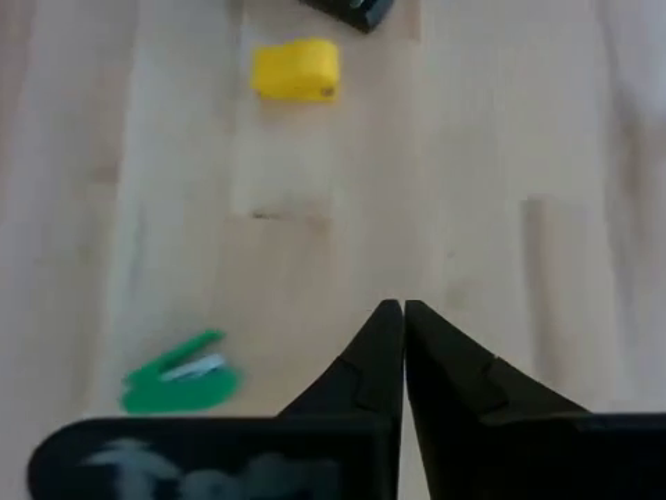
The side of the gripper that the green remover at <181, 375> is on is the left.
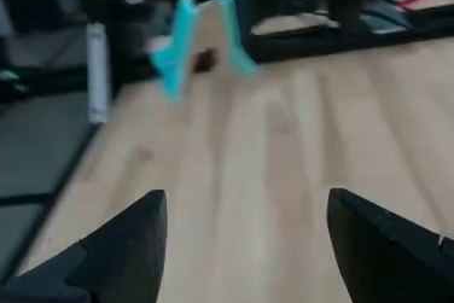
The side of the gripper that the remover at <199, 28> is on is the left.
